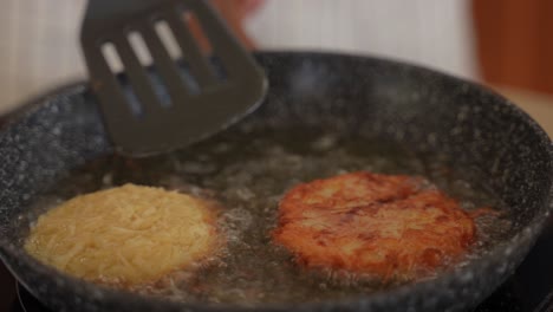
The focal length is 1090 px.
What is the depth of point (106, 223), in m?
0.514
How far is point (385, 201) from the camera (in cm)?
53.9
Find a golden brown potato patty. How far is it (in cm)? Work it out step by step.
Pixel: (372, 225)
Edges: (280, 220), (474, 232)
Span in pixels = √((474 − 280)² + (232 − 220)²) = 194 px
Actual span ≈ 9.2 cm
Depth = focal length × actual span ÷ span in pixels = 1090 × 9.2 ÷ 194 = 51.7 cm
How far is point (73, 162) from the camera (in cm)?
60.1
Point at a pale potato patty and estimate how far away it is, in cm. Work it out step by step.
Pixel: (124, 234)
Edges: (25, 241), (214, 227)
Span in pixels = √((214 − 25)² + (241 − 227)²) = 190 px
Actual span ≈ 8.8 cm
Depth = focal length × actual span ÷ span in pixels = 1090 × 8.8 ÷ 190 = 50.5 cm
